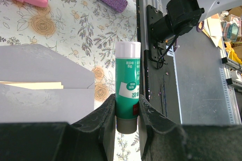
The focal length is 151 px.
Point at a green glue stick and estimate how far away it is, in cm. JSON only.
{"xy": [127, 80], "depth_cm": 11.3}
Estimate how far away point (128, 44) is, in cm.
10.8
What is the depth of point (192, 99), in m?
0.513
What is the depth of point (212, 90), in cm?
61.8
